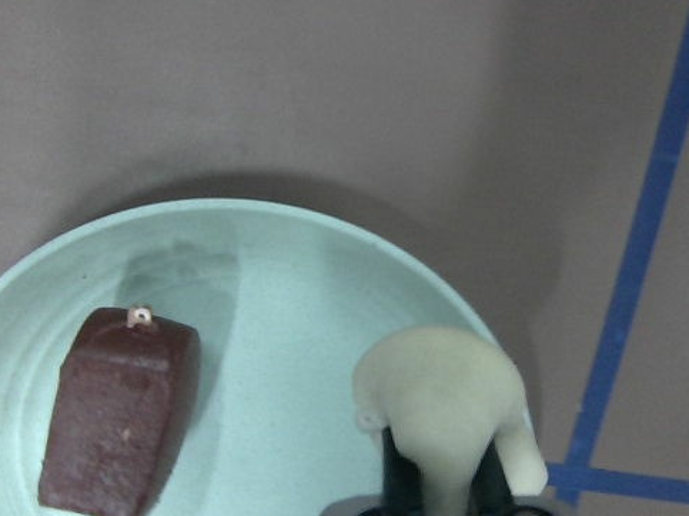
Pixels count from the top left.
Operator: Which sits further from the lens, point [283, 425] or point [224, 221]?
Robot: point [283, 425]
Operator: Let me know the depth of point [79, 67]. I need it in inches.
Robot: 8.1
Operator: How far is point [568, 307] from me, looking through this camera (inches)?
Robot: 8.9
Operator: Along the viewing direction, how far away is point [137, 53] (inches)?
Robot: 8.1
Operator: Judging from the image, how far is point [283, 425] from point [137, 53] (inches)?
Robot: 5.2
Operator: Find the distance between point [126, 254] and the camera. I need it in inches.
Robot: 8.4
